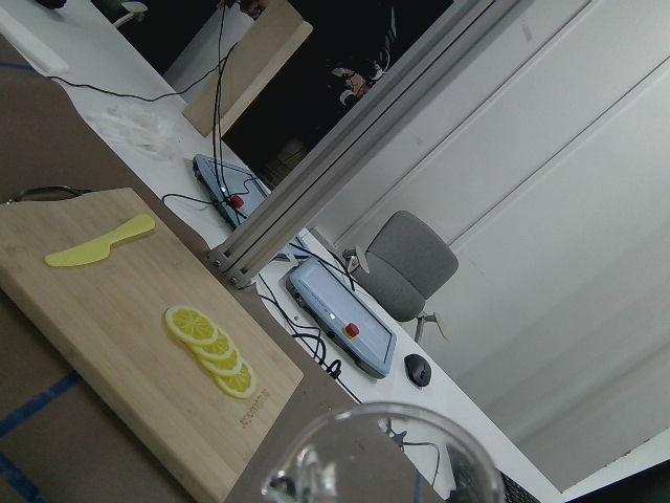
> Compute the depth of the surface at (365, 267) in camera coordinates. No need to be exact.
1.9 m.
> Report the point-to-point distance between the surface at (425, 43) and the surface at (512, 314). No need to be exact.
2.3 m.
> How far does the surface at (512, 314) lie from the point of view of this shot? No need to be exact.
2.6 m.
